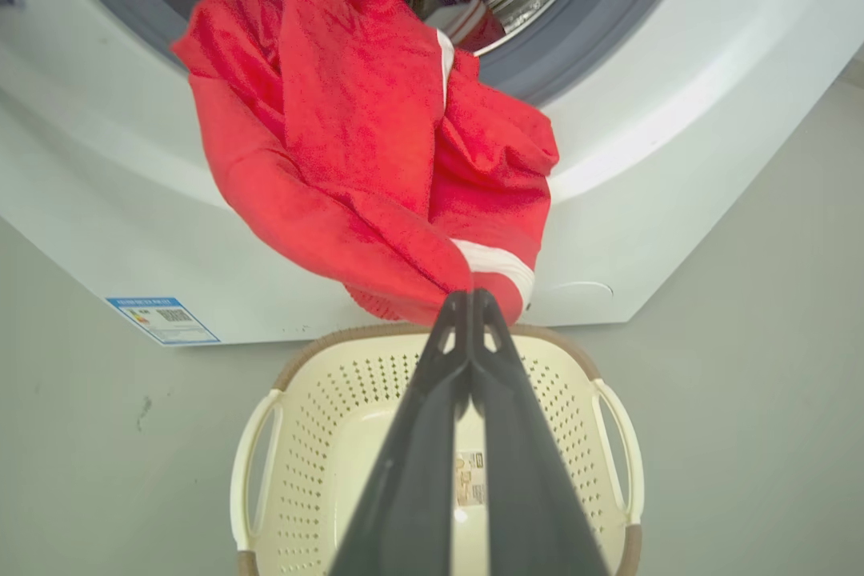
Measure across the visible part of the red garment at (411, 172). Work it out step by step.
Actual size: about 22.3 cm
Edge pixels: (188, 26), (537, 255)
Size in pixels = sqrt((537 - 188)^2 + (255 - 26)^2) = 417 px
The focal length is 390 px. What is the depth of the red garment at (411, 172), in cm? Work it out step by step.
Distance from the camera = focal length * actual size / size in pixels = 390 * 22.3 / 417 = 20.9 cm
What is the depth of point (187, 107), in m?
0.258
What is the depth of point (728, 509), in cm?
45.5
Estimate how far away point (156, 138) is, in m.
0.272
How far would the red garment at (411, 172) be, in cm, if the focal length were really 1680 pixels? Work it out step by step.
Distance from the camera = focal length * actual size / size in pixels = 1680 * 22.3 / 417 = 89.8 cm
